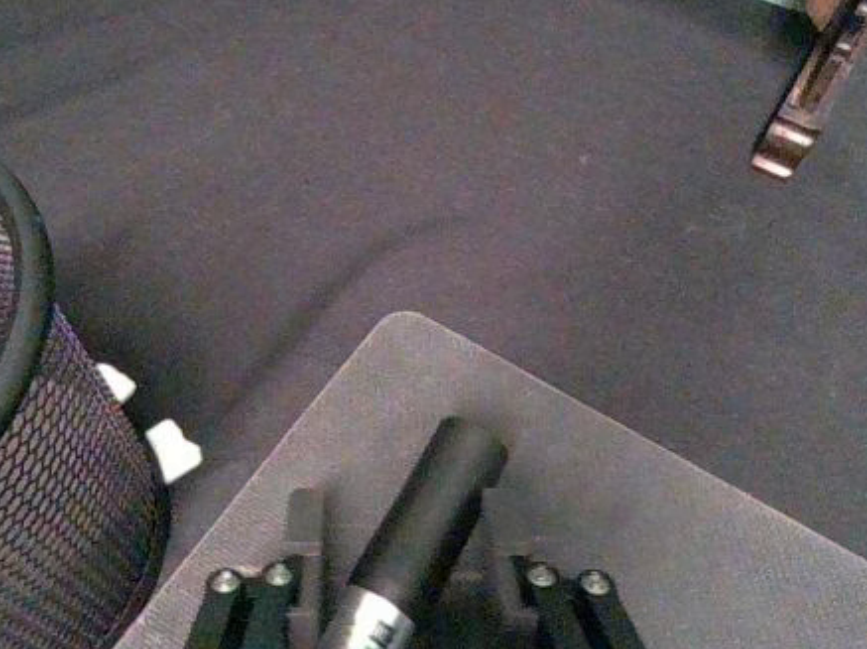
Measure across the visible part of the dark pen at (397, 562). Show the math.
True size ≈ 1.8 cm
Opposite edges: (368, 546), (441, 587)
Size in pixels = sqrt((441 - 368)^2 + (587 - 546)^2) = 84 px
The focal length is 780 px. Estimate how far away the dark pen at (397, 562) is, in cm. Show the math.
Depth = focal length * true size / size in pixels = 780 * 1.8 / 84 = 16.7 cm
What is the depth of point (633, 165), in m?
0.264
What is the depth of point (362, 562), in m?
0.171
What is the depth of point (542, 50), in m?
0.302
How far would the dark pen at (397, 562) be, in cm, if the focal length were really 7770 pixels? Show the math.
Depth = focal length * true size / size in pixels = 7770 * 1.8 / 84 = 166.5 cm
